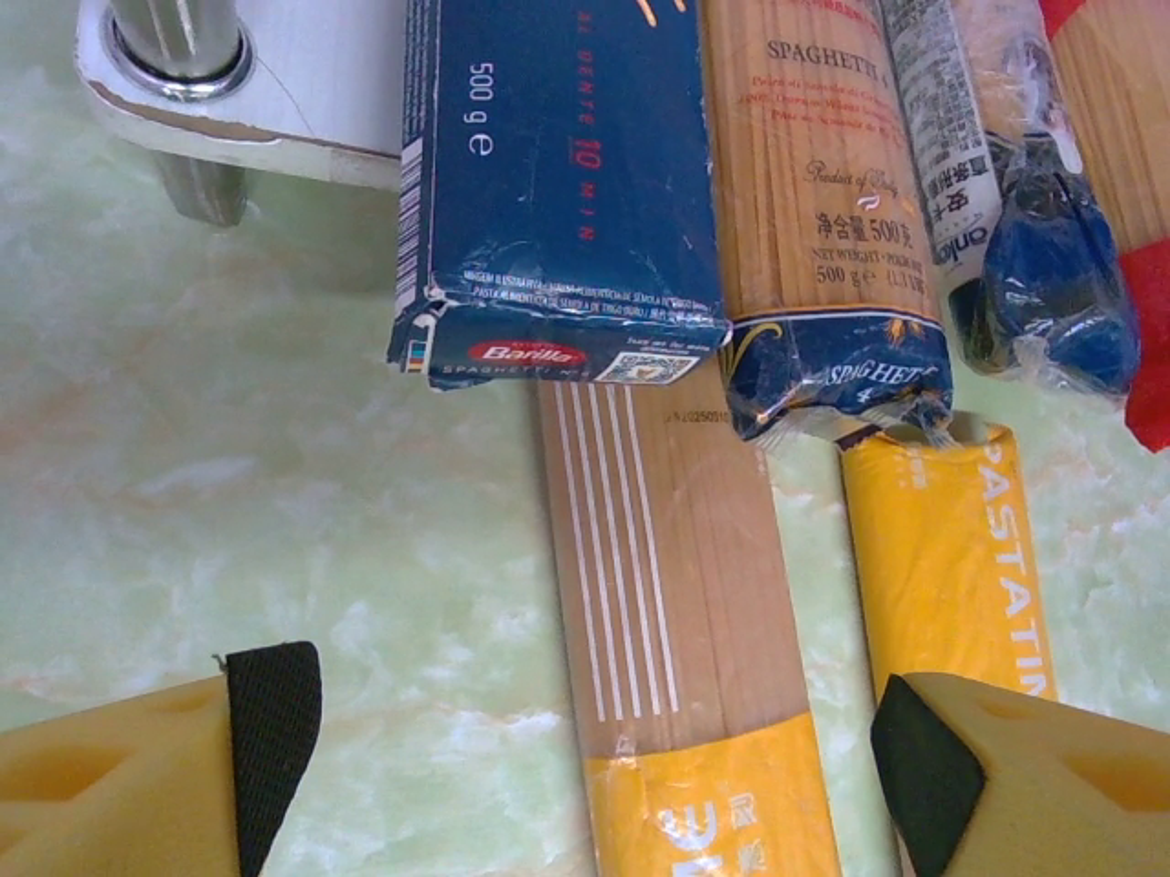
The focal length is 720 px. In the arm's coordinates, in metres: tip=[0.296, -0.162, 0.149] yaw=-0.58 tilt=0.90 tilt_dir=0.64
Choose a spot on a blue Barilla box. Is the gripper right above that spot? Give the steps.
Blue Barilla box: pixel (549, 183)
Where the gripper would land: (413, 665)
Gap right in the image ≈ 0.001 m
Gap up in the image ≈ 0.097 m
Image right, in the arm's axes = (cos(yaw), sin(yaw)) = (cos(-0.58), sin(-0.58)) = (0.836, -0.548)
Image up, in the arm's axes = (-sin(yaw), cos(yaw)) = (0.548, 0.836)
Move = gap right · image right + gap up · image up = 0.001 · (0.836, -0.548) + 0.097 · (0.548, 0.836) = (0.054, 0.081) m
Target = tip + move = (0.296, -0.162) + (0.054, 0.081) = (0.350, -0.081) m
Length of the move = √(0.054² + 0.081²) = 0.097 m
Lined up (within 0.02 m)? 0.097 ≥ 0.02, so no
